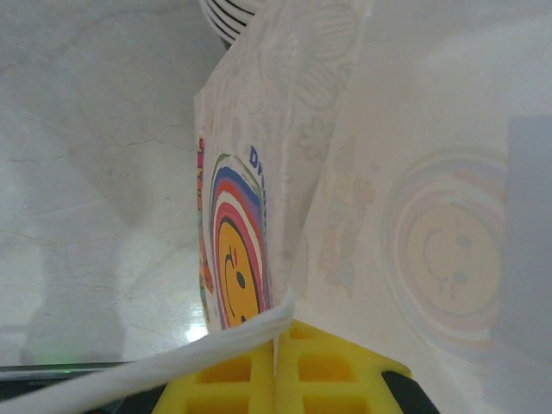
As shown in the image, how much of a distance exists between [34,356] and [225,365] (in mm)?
387

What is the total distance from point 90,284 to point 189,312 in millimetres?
105

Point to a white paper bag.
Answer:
[388, 172]

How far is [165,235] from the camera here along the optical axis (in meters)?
0.345

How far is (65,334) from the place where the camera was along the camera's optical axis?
0.350 metres

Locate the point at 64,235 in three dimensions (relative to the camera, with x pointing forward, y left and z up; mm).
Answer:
(336, 207, -27)

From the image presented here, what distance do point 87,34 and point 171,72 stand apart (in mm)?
82

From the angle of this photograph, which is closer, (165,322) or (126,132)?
(126,132)

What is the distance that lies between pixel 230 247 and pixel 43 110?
27.4 cm

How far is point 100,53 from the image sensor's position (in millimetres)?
316

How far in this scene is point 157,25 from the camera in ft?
1.040

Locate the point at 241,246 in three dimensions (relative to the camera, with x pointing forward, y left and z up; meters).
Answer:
(0.155, 0.013, -0.017)

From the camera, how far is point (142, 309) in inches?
13.92

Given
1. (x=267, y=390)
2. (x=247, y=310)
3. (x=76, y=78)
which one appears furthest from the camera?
(x=76, y=78)

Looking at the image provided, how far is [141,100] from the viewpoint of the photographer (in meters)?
0.325

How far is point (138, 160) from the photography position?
13.09 inches

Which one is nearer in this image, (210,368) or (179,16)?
(210,368)

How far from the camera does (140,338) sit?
35.8 cm
